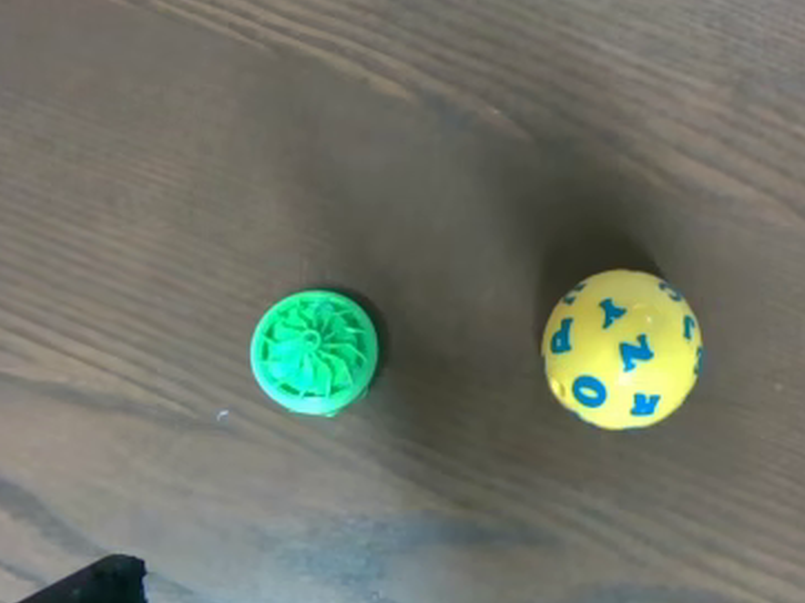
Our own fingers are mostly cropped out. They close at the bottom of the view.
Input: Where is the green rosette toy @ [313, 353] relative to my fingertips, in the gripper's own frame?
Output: Left 2.7 in, down 2.4 in, forward 7.5 in
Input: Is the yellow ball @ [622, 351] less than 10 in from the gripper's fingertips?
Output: Yes
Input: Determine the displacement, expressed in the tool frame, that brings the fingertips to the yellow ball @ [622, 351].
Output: Right 2.1 in, down 2.0 in, forward 6.7 in
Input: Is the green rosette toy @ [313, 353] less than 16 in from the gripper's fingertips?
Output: Yes
